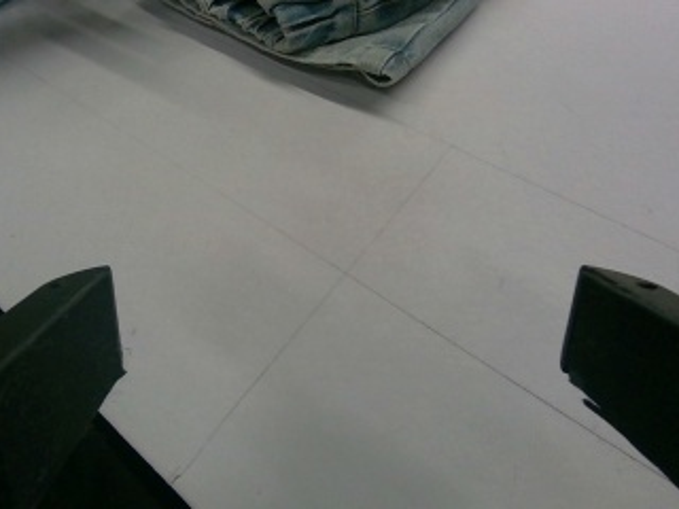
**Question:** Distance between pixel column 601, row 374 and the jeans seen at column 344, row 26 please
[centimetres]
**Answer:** 22.5cm

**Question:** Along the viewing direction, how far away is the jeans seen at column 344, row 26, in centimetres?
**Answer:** 25.4cm

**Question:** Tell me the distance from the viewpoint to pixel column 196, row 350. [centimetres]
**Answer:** 19.0cm

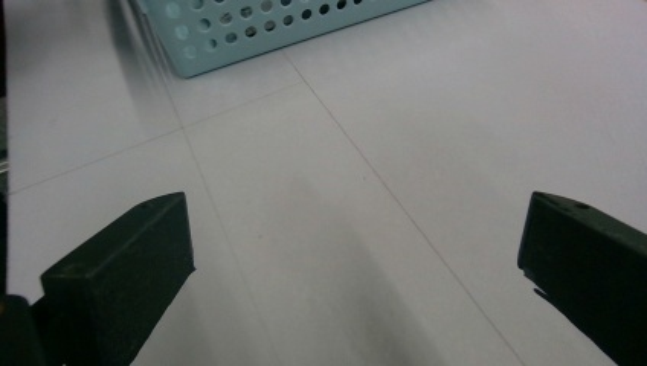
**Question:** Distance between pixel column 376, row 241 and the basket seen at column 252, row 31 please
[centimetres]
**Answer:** 17.7cm

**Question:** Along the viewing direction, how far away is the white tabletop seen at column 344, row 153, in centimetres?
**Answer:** 20.7cm

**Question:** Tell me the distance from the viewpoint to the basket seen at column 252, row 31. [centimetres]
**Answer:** 24.4cm

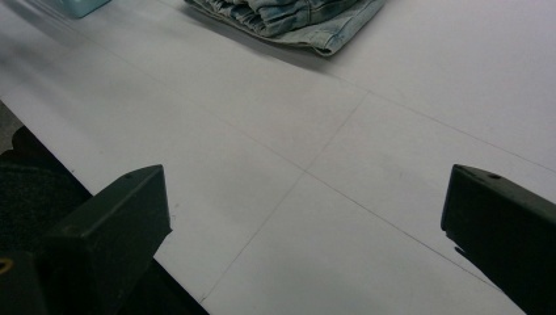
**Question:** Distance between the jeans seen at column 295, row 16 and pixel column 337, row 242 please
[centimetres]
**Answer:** 19.4cm

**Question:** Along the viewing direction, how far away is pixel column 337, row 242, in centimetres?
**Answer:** 17.9cm

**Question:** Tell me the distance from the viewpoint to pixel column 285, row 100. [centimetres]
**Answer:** 24.5cm

